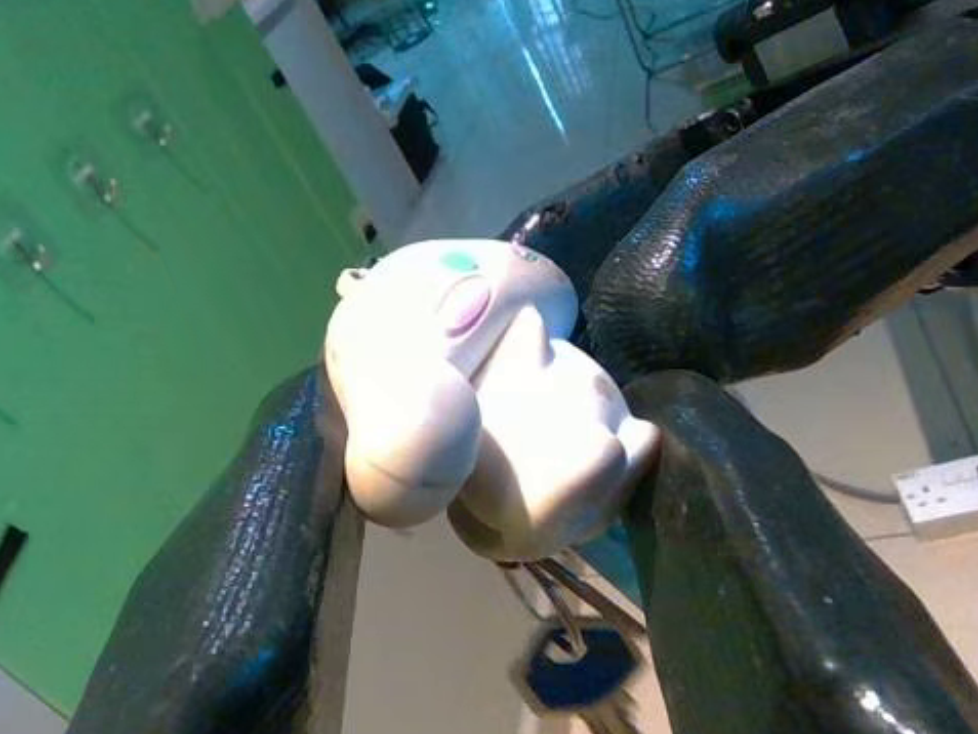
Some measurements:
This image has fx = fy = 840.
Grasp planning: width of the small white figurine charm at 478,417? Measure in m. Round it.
0.03m

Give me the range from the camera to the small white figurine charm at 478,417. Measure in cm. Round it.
8cm

